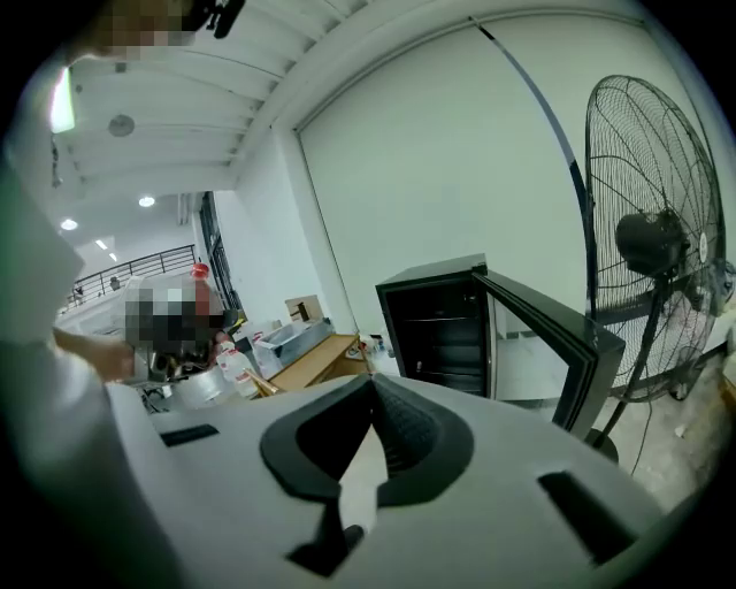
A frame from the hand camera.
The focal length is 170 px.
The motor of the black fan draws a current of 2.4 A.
1. How far is the fridge at 443,327 from where the picture was taken? Answer in a sentence.
Along the camera's viewing axis, the fridge at 443,327 is 80 centimetres out.
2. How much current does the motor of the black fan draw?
The motor of the black fan draws 2.4 A.
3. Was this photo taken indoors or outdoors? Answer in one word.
Indoors
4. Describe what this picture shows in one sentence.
A wide-angle view from a gripper shows a white-walled room with an open black mini fridge, a large black fan on the right, and a person with assorted containers on the left.
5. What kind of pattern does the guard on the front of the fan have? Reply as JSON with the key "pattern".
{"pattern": "wire mesh"}
